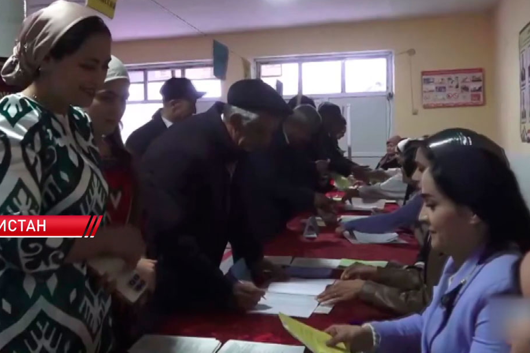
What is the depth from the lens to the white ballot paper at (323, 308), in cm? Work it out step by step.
Opposite edges: (313, 313), (334, 305)
Physical span across the view ≈ 5.5 cm
Span in the image = √((334 − 313)² + (313 − 305)²) = 22 px
Focal length ≈ 550 px
Depth = focal length × physical span ÷ span in the image = 550 × 5.5 ÷ 22 = 137.5 cm
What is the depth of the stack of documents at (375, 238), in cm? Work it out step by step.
Opposite edges: (346, 239), (406, 241)
Physical span across the view ≈ 24.5 cm
Span in the image = √((406 − 346)² + (241 − 239)²) = 60 px
Depth = focal length × physical span ÷ span in the image = 550 × 24.5 ÷ 60 = 224.6 cm
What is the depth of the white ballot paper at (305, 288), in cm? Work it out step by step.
Opposite edges: (267, 287), (326, 287)
Physical span across the view ≈ 16.6 cm
Span in the image = 326 − 267 = 59 px
Depth = focal length × physical span ÷ span in the image = 550 × 16.6 ÷ 59 = 154.7 cm
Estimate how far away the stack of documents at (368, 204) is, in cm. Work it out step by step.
Opposite edges: (345, 203), (384, 206)
Physical span across the view ≈ 23.9 cm
Span in the image = √((384 − 345)² + (206 − 203)²) = 39 px
Depth = focal length × physical span ÷ span in the image = 550 × 23.9 ÷ 39 = 337.1 cm
